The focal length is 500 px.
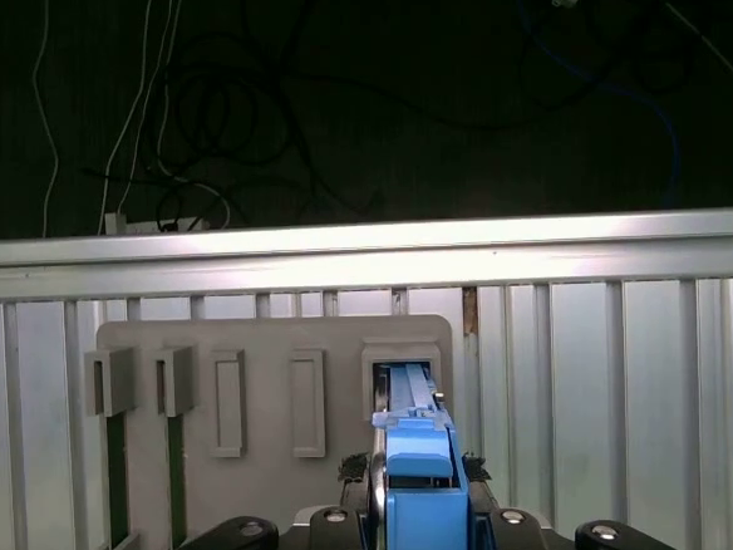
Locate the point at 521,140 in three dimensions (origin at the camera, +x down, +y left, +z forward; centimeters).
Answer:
(-29.7, -34.2, 109.3)

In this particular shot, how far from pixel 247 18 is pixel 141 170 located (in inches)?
16.99

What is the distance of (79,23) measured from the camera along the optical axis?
1195 mm

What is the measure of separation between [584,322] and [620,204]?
0.93m

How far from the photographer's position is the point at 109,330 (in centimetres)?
29.1

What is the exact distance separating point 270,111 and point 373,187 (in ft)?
0.97

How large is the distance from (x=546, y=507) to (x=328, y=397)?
14.0 cm

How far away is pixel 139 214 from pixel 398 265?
105.7 centimetres

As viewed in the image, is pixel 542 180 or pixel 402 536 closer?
pixel 402 536

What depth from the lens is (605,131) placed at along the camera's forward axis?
108.0 centimetres

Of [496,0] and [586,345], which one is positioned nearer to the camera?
[586,345]

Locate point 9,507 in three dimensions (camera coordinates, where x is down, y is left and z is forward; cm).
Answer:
(14.4, 22.1, 30.3)

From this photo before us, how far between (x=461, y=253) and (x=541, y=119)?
93.1cm

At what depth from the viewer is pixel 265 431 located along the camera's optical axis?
0.28 m

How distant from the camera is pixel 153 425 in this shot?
11.19 inches

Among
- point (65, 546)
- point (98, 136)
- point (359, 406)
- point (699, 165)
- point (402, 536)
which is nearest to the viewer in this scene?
point (402, 536)

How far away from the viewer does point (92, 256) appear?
29.8 cm

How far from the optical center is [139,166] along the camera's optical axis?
1176 millimetres

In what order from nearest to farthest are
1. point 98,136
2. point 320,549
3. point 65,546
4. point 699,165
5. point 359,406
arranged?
point 320,549 → point 359,406 → point 65,546 → point 699,165 → point 98,136

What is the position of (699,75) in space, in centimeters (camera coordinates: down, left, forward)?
(-43.1, -72.2, 106.4)

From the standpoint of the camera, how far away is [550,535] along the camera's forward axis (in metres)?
0.11

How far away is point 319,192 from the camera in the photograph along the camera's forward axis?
1132mm

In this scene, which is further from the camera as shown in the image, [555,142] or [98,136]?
[98,136]
